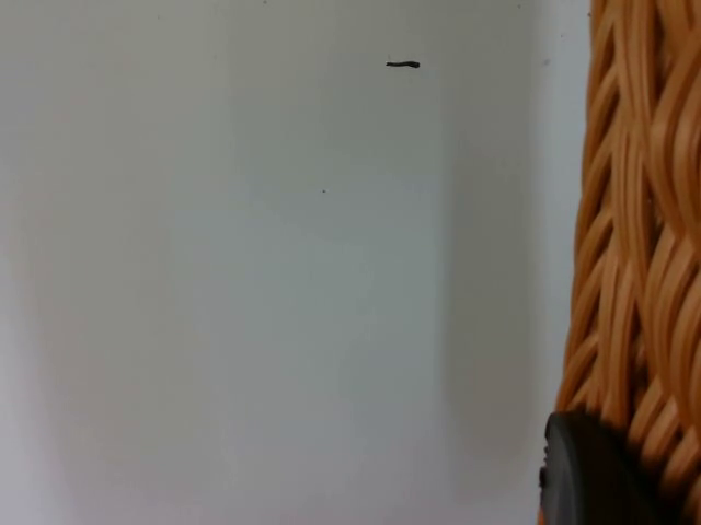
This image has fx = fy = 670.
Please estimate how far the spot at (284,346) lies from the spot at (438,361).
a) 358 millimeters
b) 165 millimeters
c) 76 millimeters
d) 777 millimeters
c
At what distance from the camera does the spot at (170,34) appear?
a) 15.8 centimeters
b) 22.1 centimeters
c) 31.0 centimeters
b
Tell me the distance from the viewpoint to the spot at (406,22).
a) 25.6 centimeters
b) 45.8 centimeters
a
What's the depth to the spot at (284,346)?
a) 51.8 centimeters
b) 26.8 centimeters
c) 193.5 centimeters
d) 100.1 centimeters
b
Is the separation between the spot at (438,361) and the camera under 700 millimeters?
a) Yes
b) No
a
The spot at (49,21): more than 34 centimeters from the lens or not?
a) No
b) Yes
a
